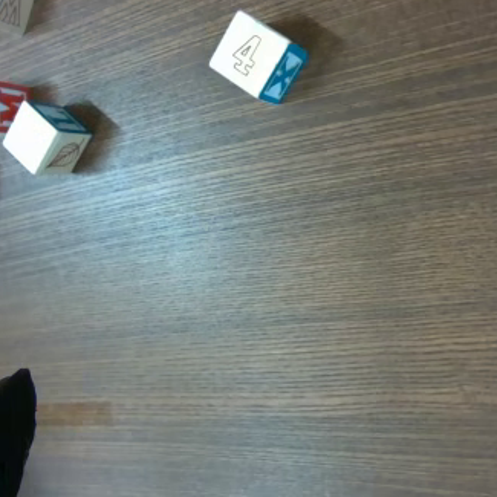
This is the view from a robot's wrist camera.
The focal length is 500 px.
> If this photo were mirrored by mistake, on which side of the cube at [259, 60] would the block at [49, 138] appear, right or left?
Right.
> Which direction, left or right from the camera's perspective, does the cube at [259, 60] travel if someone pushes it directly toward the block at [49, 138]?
Left.
